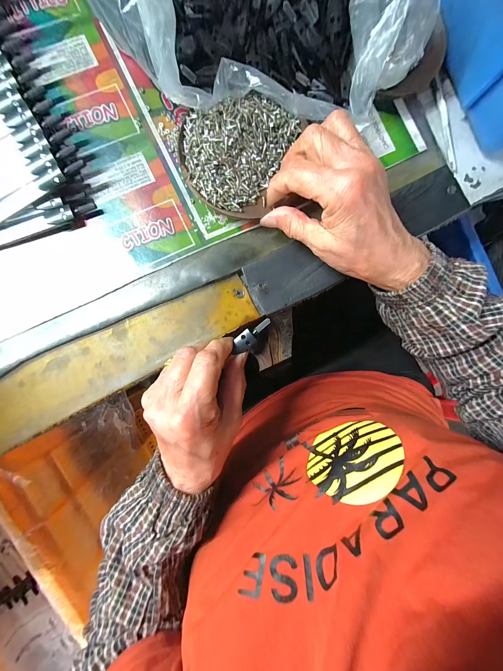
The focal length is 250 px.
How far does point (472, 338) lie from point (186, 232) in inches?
10.10

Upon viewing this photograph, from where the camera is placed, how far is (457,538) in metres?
0.142

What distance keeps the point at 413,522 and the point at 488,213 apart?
0.458m

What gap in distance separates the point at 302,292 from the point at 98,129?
0.758 feet

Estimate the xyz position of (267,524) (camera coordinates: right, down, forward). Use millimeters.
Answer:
(12, 149, 197)

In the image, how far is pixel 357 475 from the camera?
0.635 feet

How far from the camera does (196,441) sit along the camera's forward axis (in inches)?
6.32

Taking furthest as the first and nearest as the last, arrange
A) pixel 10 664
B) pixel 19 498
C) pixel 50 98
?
1. pixel 10 664
2. pixel 19 498
3. pixel 50 98

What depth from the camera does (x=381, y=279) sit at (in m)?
0.196

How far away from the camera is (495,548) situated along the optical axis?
13.2 centimetres

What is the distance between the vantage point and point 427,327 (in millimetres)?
217

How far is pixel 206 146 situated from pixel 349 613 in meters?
0.325

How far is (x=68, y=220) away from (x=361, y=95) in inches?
10.88

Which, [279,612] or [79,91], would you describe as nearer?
[279,612]

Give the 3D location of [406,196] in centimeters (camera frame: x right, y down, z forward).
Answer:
(14.7, -13.2, 23.6)

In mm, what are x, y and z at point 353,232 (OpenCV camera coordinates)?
(71, -72, 172)

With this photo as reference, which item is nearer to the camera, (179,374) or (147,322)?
(179,374)

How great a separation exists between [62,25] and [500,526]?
489 millimetres

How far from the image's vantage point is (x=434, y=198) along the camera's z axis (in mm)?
238

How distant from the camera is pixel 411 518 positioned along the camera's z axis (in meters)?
0.157

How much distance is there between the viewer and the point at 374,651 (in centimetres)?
12.6

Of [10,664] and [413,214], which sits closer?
[413,214]

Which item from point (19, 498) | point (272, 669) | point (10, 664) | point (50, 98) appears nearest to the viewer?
point (272, 669)
